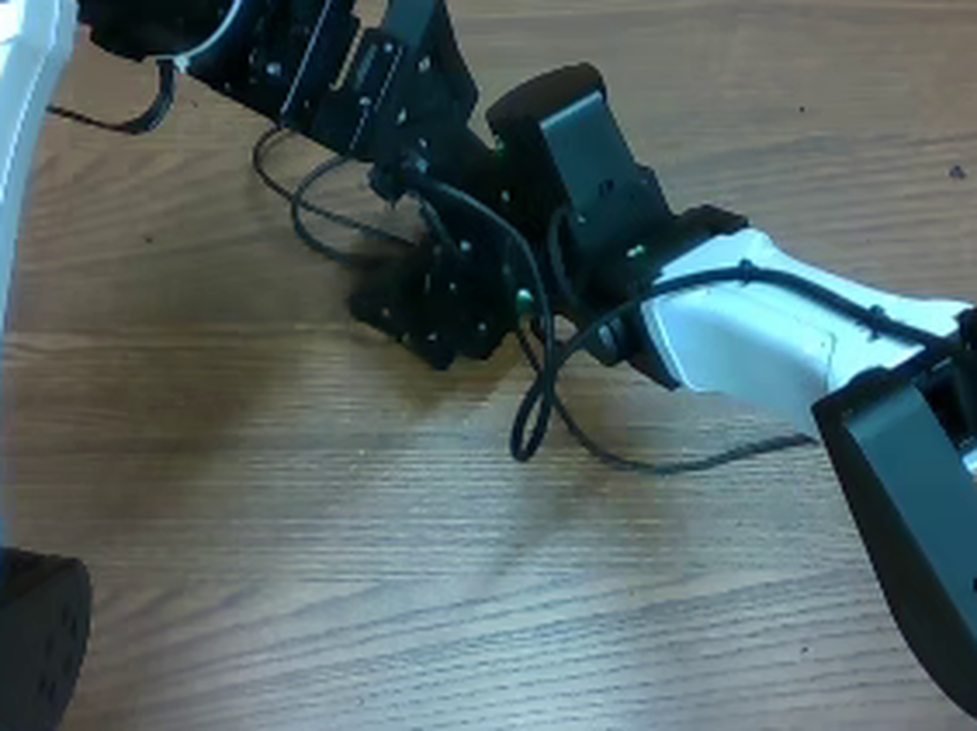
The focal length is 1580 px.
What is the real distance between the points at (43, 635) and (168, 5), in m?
0.213
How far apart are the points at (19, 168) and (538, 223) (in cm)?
41.0
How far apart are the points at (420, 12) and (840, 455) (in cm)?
21.4
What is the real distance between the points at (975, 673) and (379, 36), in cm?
30.1
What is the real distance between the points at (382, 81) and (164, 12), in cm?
7.9
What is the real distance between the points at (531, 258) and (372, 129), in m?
0.268
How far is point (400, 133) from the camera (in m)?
0.586
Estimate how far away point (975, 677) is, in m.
0.530
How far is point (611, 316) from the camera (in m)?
0.732
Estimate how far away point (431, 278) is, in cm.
84.9
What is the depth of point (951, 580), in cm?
51.6
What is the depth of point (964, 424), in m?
0.562
